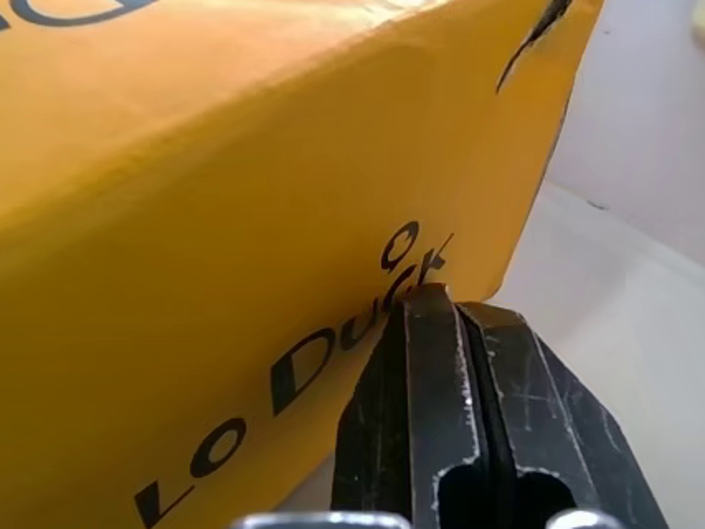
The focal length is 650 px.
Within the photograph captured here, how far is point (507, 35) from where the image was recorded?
0.082m

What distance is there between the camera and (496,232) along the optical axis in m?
0.117

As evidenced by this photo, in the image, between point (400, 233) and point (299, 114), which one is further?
point (400, 233)

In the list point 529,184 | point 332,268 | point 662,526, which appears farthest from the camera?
point 529,184

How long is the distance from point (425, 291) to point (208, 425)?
0.034 m

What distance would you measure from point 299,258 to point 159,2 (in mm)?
30

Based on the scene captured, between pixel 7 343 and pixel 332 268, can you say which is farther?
pixel 332 268

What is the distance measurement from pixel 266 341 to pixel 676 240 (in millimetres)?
129

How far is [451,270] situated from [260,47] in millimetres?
57

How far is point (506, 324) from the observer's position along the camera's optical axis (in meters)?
0.084

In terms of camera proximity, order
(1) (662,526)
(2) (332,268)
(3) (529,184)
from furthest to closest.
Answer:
(3) (529,184) → (2) (332,268) → (1) (662,526)

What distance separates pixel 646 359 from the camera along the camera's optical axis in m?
0.140

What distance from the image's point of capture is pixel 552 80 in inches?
3.88

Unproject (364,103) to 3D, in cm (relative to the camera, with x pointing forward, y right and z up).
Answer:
(6.8, 0.1, 1.7)

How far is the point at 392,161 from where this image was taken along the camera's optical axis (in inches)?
3.05

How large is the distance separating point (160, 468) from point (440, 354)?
0.035 m

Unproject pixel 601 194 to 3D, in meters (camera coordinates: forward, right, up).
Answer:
(0.174, 0.068, 0.019)

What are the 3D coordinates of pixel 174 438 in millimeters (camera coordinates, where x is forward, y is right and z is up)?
(75, -20, -20)

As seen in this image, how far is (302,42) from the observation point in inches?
2.58

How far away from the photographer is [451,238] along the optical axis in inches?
4.05

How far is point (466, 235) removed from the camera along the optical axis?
10.7 centimetres

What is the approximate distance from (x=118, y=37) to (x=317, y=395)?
5.5cm

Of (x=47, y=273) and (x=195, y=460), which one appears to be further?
(x=195, y=460)
